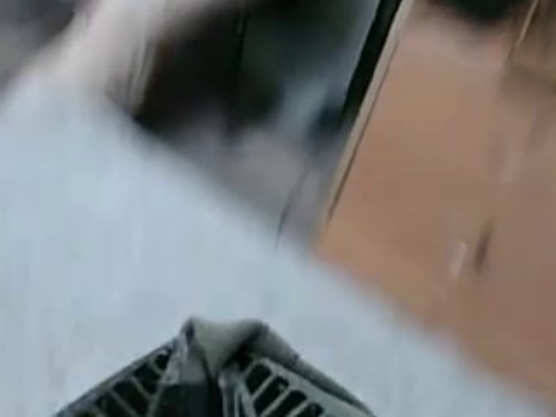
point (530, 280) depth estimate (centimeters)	116.5
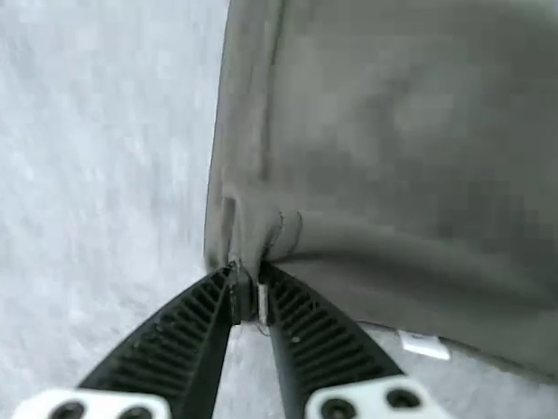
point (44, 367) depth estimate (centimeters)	20.7
